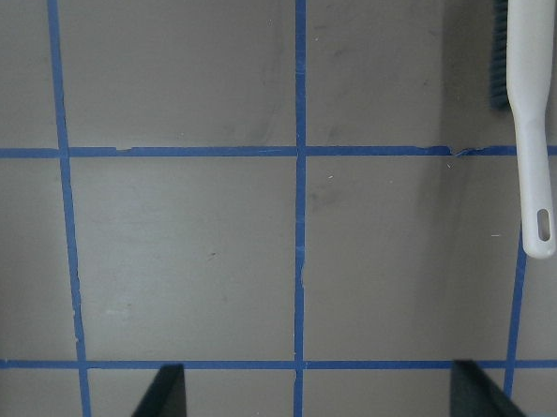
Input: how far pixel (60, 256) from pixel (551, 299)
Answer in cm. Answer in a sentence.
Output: The distance separating pixel (60, 256) and pixel (551, 299) is roughly 53.8cm.
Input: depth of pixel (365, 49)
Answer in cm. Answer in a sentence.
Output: The camera's distance to pixel (365, 49) comes out to 42.8cm.
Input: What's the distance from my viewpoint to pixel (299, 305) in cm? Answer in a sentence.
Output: The scene depth at pixel (299, 305) is 47.6cm.
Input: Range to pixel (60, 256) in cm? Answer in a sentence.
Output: Measured from the camera, pixel (60, 256) is 47.3cm away.
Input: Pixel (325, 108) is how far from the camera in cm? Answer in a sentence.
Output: Pixel (325, 108) lies at roughly 43.8cm from the camera.
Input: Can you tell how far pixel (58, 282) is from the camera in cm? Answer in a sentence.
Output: The range from the camera to pixel (58, 282) is 47.8cm.
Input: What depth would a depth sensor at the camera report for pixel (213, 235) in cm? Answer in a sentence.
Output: The distance from the camera to pixel (213, 235) is 46.4cm.
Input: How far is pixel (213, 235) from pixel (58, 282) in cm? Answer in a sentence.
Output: From pixel (213, 235) to pixel (58, 282) it is 18.0cm.
